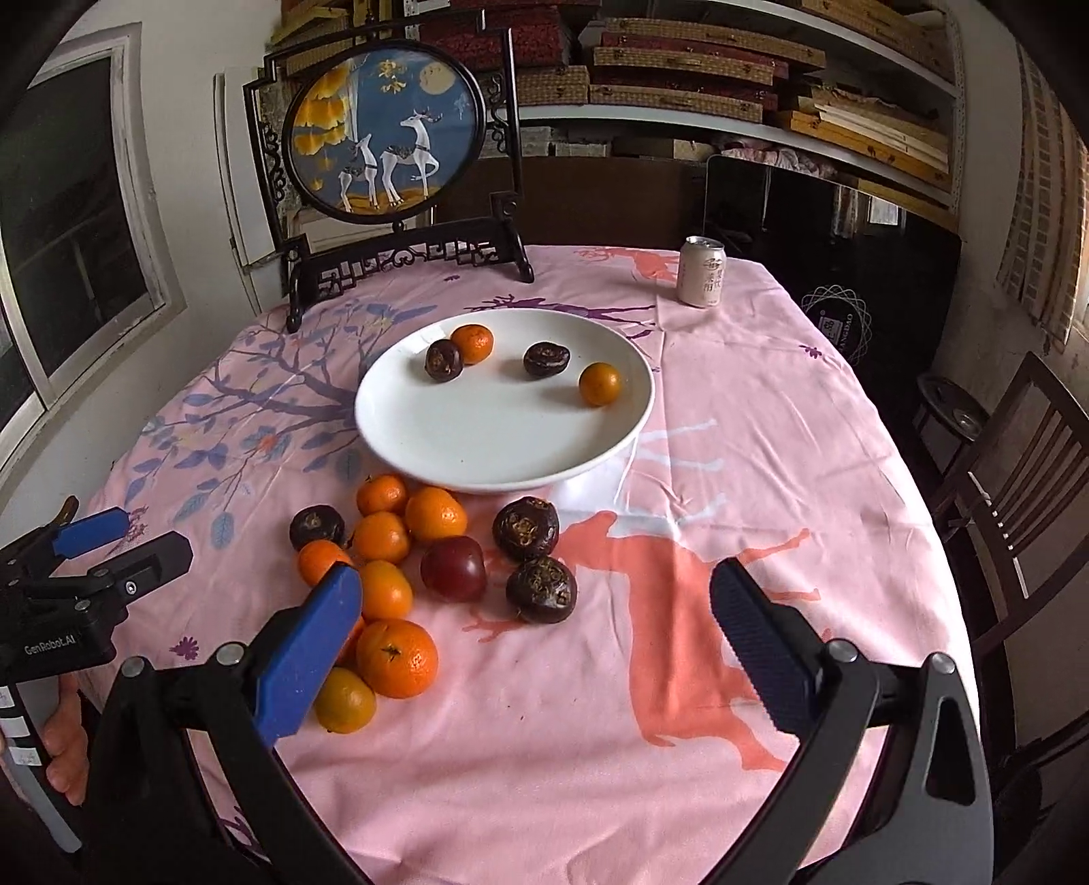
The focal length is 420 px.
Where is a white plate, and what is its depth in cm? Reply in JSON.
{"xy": [491, 443], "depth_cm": 32.6}
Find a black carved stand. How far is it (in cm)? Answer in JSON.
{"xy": [402, 259], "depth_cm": 59.1}
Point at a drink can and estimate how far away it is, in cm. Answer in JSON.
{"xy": [703, 271], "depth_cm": 48.1}
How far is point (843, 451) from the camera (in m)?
0.297
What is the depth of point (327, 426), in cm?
35.8
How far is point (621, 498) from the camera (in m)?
0.286
